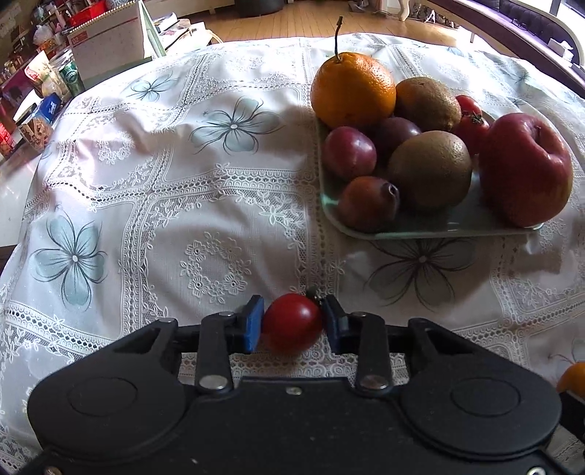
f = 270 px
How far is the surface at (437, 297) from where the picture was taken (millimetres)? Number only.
159
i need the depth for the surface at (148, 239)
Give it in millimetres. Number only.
171
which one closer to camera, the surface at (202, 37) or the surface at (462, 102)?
surface at (462, 102)
